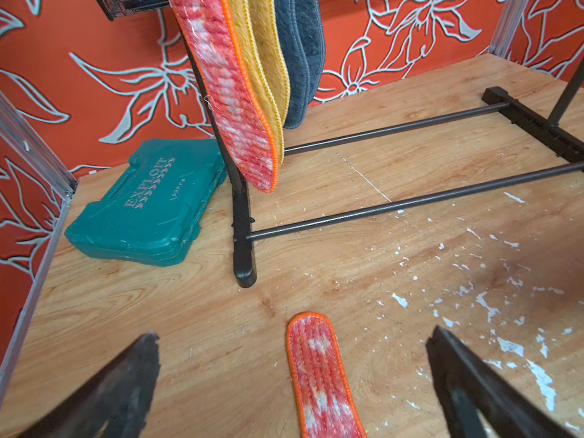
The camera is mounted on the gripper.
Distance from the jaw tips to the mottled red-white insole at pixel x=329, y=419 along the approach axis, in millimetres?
71 millimetres.
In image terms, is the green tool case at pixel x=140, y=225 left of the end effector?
Yes.
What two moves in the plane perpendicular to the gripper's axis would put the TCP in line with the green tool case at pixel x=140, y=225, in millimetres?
Left by 210 millimetres and down by 119 millimetres.
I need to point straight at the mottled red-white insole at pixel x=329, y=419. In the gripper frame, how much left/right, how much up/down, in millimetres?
Right by 44 millimetres and down by 203 millimetres.
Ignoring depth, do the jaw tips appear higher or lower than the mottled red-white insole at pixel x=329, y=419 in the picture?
Higher.
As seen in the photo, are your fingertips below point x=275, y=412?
No.
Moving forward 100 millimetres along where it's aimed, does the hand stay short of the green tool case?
Yes.
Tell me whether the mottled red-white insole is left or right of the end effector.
Right.
